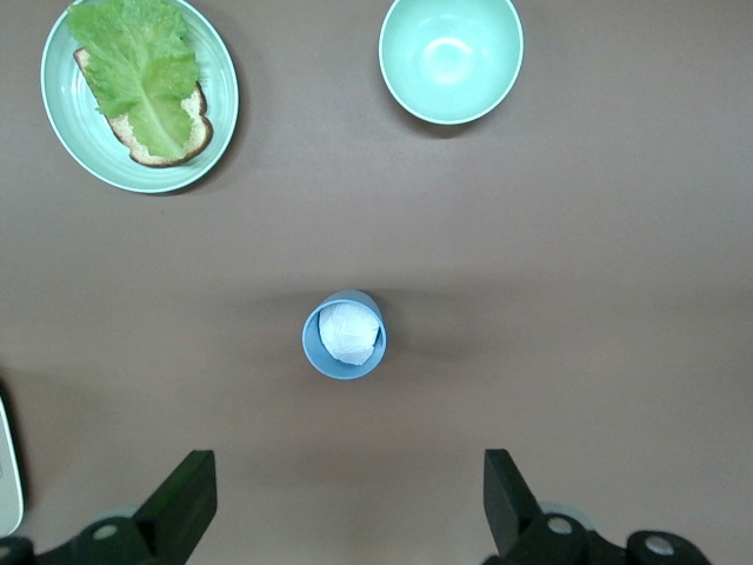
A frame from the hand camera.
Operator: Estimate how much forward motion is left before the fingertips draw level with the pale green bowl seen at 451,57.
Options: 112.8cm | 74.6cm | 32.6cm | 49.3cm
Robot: 32.6cm
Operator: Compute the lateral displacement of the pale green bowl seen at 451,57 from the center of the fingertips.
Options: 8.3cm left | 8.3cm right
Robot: 8.3cm right
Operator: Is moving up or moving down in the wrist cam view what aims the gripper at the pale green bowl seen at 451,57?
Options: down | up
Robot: up
